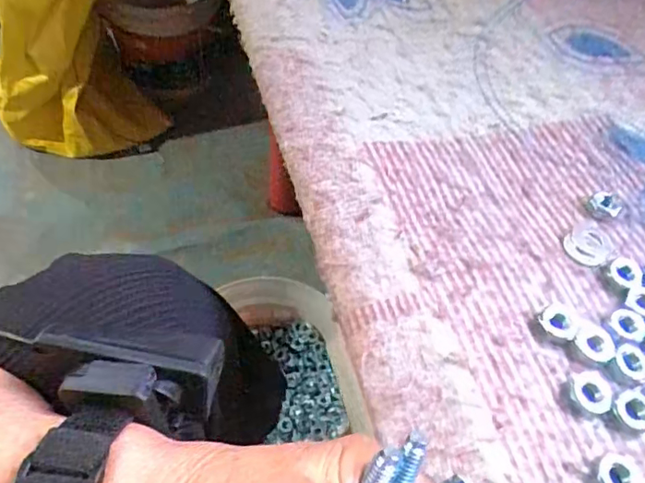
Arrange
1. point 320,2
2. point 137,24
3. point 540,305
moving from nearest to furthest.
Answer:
1. point 540,305
2. point 320,2
3. point 137,24

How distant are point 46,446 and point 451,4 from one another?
36.3cm

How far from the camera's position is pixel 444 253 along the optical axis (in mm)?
259

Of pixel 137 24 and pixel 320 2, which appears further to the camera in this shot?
pixel 137 24

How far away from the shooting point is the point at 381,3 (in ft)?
1.232

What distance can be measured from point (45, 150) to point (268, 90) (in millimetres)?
735

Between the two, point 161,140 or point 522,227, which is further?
point 161,140

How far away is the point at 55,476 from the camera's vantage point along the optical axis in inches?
6.71

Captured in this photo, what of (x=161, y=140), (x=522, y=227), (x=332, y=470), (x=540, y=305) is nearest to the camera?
(x=332, y=470)

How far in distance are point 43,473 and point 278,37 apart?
26.1cm

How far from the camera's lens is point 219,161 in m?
0.942

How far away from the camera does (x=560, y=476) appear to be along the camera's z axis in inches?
8.22

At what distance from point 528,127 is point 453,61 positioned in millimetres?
69

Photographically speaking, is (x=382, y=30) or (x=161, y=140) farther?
(x=161, y=140)

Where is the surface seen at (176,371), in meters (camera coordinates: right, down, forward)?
(-0.056, 0.051, 0.208)

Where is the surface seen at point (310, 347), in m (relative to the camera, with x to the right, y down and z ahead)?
(-0.015, 0.130, 0.661)

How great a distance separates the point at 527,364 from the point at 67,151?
2.872ft

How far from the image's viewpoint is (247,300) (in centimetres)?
62.3

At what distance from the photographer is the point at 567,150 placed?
1.037ft

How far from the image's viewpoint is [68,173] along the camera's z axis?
88.0 centimetres

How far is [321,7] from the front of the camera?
35.8 cm

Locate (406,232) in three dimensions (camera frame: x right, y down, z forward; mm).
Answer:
(40, -4, 259)

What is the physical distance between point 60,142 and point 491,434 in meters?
0.873
